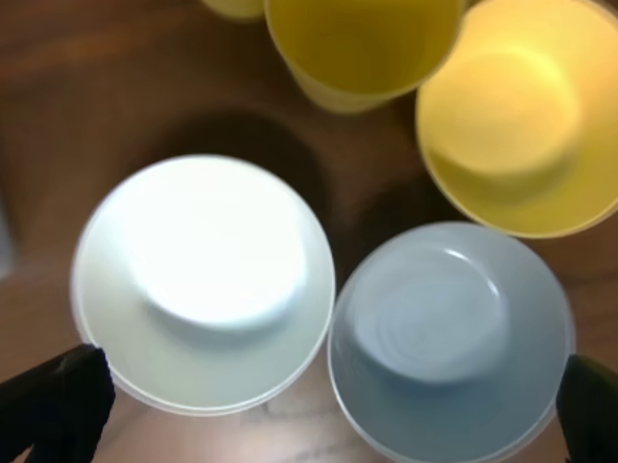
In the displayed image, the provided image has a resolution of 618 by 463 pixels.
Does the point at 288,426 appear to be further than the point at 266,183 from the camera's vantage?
Yes

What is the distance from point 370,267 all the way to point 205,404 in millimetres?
109

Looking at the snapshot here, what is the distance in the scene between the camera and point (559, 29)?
0.765ft

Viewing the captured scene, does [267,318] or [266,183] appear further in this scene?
[267,318]

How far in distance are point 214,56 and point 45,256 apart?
0.141 m

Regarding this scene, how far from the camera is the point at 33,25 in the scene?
0.824 feet

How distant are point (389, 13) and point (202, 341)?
192 millimetres

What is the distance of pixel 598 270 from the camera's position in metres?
0.266

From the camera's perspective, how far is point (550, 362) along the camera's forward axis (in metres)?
0.234

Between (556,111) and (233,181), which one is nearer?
(233,181)

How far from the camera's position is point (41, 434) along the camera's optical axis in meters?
0.080

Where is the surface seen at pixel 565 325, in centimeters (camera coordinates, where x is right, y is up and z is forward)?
(12.7, -4.7, 22.7)

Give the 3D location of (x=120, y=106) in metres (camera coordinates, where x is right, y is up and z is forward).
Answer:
(-0.102, 0.068, 0.255)

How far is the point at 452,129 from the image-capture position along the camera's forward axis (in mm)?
259

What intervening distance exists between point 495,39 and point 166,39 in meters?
0.179

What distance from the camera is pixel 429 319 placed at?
0.265 metres

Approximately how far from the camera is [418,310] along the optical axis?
264mm

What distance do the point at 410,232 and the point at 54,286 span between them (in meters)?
0.193

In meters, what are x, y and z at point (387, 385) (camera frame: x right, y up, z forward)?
(0.045, -0.087, 0.266)

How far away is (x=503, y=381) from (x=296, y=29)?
0.693 ft

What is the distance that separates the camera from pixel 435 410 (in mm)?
262
